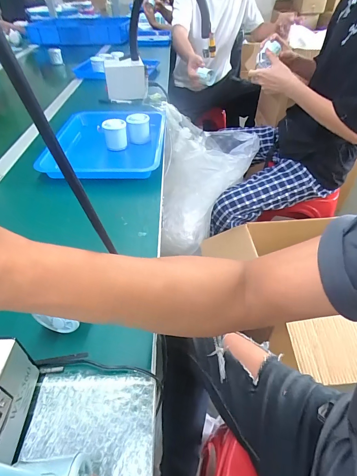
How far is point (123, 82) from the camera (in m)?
0.90
